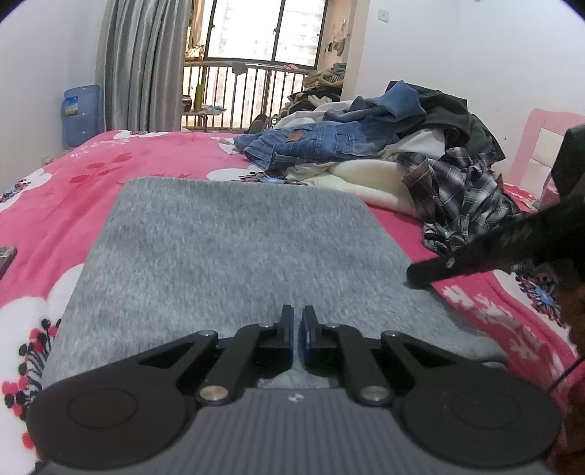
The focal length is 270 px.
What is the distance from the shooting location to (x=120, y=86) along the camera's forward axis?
1.206m

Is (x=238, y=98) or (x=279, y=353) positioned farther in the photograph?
(x=238, y=98)

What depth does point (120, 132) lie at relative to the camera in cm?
70.9

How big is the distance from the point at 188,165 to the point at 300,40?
317.4 centimetres

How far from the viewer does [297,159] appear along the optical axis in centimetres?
47.8

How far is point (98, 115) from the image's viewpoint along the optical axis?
1202 mm

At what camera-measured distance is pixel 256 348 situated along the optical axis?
0.299ft

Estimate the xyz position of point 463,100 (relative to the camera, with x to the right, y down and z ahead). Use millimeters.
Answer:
(337, -309, 415)

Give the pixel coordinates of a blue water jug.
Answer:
(80, 113)

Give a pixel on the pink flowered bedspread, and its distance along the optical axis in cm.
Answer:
[91, 172], 39.2 cm

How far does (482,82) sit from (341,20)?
1833 mm

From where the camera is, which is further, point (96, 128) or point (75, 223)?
point (96, 128)

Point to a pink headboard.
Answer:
[541,146]

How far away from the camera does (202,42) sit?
2.314m

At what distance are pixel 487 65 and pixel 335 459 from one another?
1888 mm

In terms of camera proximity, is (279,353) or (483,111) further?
(483,111)

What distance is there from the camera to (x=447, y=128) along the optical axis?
1.391 feet

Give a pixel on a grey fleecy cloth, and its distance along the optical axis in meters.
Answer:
(234, 249), 0.177 meters

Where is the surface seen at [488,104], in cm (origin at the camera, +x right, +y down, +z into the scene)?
(111.0, -86.0, 111.4)

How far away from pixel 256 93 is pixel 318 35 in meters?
1.114

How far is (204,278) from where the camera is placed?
153 millimetres
